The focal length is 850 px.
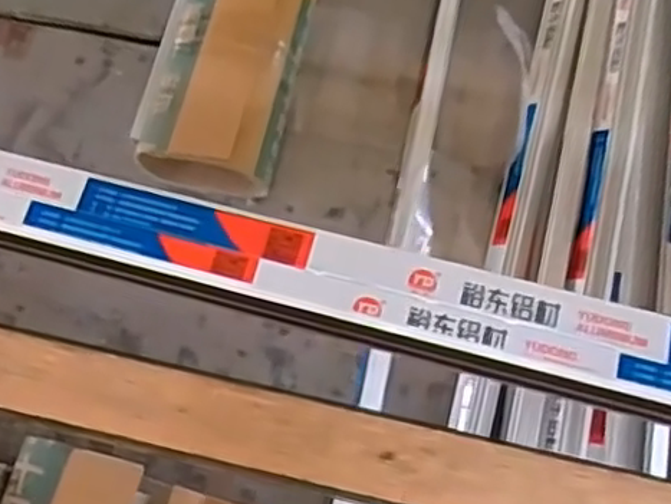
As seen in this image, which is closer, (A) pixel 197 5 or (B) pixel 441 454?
(B) pixel 441 454

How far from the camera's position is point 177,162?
802 mm

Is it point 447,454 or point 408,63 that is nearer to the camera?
point 447,454

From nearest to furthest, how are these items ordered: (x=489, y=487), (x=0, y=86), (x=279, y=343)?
(x=489, y=487), (x=279, y=343), (x=0, y=86)

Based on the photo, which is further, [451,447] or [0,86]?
[0,86]

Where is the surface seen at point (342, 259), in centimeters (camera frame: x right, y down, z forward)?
(0.4, 0.4, 52.8)

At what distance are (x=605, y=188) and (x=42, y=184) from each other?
502mm

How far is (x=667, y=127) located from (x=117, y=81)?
1.838 feet

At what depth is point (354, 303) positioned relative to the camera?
1.702 ft

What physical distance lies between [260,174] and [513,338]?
37.4 cm

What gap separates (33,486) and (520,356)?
40.5 centimetres

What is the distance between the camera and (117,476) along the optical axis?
656mm

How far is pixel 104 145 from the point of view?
33.95 inches

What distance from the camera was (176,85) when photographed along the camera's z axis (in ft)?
2.67

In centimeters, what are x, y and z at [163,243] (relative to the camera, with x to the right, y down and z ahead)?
(-10.8, -0.5, 52.3)

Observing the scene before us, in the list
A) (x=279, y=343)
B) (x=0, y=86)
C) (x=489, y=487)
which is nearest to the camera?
(x=489, y=487)

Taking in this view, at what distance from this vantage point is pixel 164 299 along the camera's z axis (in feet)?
2.67

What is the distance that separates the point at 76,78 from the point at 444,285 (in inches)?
21.42

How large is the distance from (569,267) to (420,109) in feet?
0.70

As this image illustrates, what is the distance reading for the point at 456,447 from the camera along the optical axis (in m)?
0.54

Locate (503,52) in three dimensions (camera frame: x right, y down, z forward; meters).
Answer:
(0.179, -0.214, 0.916)

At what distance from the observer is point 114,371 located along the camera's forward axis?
0.56 metres

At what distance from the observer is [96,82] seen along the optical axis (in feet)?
2.92
